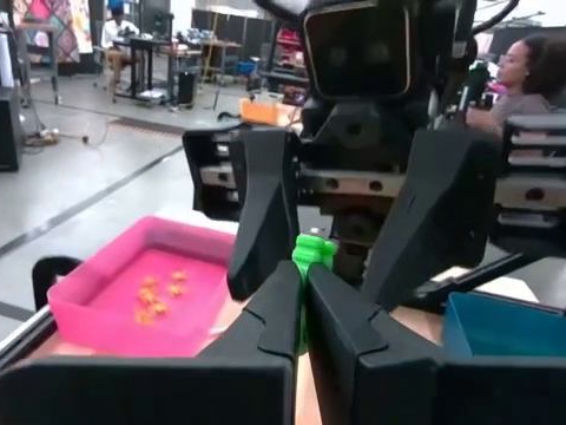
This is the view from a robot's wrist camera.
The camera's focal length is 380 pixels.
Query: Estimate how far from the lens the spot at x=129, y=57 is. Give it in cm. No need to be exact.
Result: Around 569 centimeters
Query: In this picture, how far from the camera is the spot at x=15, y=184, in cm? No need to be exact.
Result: Around 284 centimeters
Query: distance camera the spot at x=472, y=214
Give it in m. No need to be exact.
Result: Around 0.15 meters
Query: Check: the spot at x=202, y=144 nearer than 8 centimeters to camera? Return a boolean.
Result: False
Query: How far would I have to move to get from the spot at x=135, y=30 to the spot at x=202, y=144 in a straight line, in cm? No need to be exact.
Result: Around 613 centimeters
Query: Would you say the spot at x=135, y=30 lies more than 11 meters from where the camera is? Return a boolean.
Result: False
